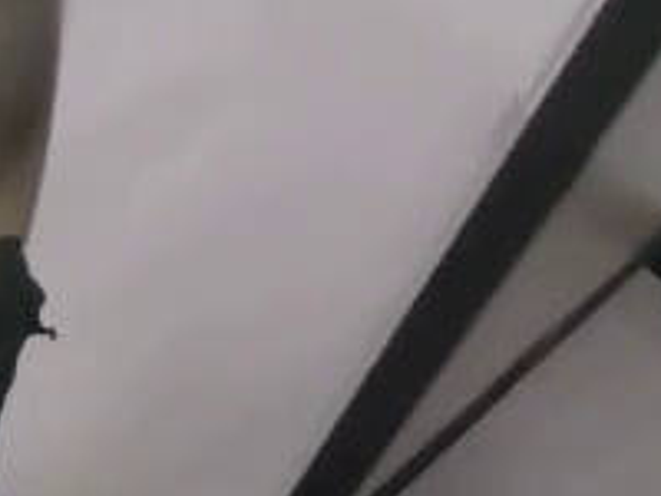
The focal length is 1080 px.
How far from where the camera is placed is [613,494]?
1.032 m

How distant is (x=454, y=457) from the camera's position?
985 millimetres

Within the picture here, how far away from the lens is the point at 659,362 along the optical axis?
1184mm

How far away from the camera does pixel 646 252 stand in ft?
3.678
